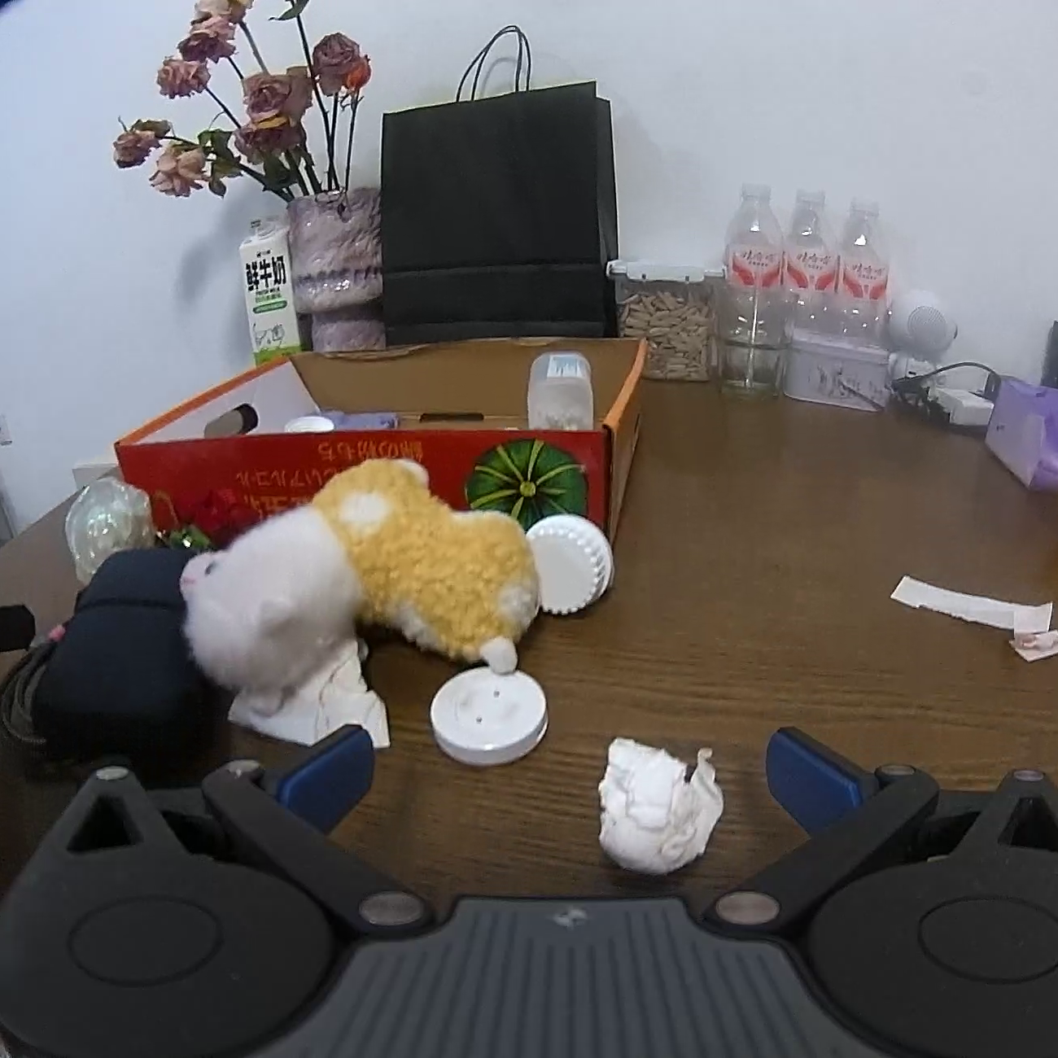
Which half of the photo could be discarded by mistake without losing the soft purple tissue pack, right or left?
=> Left.
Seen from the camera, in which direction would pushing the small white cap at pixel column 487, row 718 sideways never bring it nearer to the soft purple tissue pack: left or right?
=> Left.
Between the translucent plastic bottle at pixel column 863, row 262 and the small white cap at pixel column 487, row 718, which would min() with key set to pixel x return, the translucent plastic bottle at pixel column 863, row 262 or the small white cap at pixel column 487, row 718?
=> The small white cap.
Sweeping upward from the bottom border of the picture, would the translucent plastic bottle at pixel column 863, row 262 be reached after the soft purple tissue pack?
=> Yes.
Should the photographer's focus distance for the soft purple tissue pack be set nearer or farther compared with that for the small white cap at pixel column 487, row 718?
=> Farther.
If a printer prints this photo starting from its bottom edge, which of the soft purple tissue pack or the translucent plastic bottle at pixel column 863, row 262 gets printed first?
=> The soft purple tissue pack.
